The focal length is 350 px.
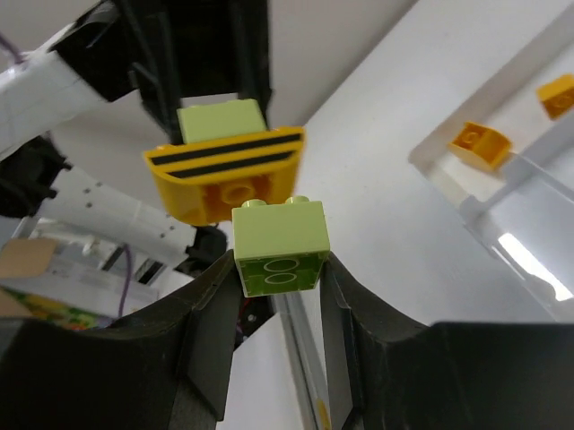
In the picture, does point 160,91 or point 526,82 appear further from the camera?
point 526,82

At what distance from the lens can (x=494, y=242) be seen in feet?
1.136

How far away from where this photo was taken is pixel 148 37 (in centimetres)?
15.7

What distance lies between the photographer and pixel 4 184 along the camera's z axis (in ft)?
1.254

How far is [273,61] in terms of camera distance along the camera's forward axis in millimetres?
695

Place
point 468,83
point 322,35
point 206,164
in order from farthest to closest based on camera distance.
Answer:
point 322,35 → point 468,83 → point 206,164

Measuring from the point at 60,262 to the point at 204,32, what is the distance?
759 millimetres

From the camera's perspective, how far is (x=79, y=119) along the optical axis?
67.1 centimetres

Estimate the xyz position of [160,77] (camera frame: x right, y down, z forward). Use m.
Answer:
(-0.060, -0.061, 0.157)

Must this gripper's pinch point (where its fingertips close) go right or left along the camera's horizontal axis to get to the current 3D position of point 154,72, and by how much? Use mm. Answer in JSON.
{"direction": "left", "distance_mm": 59}

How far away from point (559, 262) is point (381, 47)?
53.1 cm

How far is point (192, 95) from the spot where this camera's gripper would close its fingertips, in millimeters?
128

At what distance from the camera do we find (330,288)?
100 mm

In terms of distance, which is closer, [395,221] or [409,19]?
[395,221]

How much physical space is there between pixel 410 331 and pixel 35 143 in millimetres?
497

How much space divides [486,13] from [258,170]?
1.788ft

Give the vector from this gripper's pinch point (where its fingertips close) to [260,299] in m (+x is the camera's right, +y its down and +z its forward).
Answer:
(-0.050, 0.123, 0.426)

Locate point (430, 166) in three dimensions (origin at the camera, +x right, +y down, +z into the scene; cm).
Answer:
(17.4, -6.0, 45.2)

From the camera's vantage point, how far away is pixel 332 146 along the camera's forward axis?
0.649 metres

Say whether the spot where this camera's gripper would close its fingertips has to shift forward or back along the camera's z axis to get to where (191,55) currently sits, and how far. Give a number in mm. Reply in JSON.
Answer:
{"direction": "forward", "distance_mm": 53}

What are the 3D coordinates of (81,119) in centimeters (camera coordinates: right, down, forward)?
(-41.1, -17.9, 67.0)

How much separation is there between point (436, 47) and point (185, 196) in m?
0.562

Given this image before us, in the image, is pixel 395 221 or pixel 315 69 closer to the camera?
pixel 395 221

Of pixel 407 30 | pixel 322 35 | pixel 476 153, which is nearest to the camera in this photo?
pixel 476 153

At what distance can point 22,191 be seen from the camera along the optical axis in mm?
396

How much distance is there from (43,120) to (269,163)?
0.312m

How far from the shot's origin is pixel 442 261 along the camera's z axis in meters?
0.382
